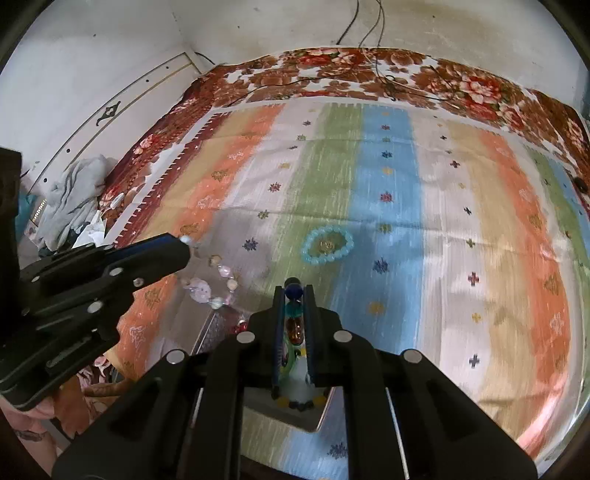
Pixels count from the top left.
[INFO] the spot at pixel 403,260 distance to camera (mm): 276
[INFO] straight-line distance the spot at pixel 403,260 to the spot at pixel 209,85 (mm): 1042
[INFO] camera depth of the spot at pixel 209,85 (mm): 802
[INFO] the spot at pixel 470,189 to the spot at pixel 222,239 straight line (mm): 440
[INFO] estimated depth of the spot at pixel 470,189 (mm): 309
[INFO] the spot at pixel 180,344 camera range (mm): 255
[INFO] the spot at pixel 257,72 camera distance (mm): 757
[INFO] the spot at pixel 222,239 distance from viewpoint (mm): 350
